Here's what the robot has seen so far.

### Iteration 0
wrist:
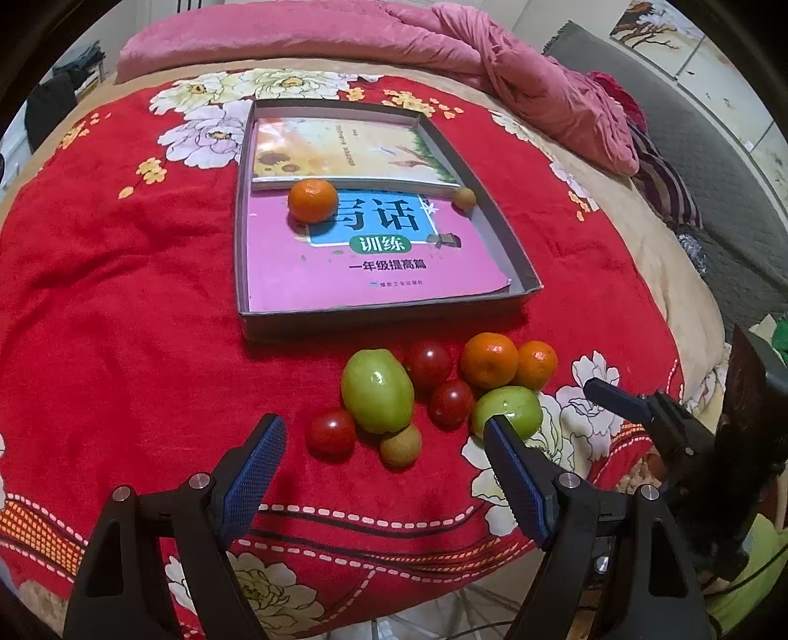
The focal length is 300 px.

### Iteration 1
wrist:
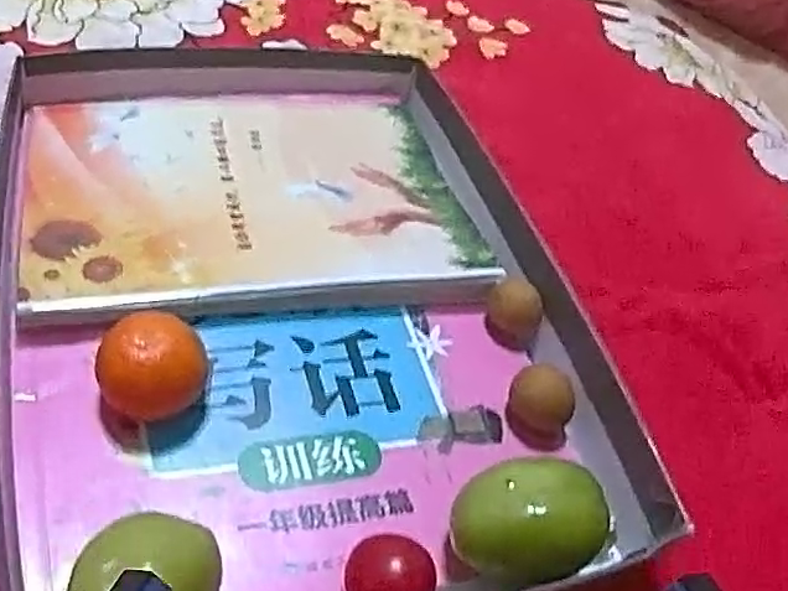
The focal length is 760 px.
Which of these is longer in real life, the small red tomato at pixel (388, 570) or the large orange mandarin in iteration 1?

the large orange mandarin

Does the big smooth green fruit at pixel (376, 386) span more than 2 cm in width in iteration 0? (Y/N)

Y

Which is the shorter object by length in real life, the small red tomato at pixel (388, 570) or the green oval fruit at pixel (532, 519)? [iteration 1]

the small red tomato

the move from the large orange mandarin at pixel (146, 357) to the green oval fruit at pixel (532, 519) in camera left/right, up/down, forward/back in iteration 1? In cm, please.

right 12.6 cm, down 5.2 cm and back 0.4 cm

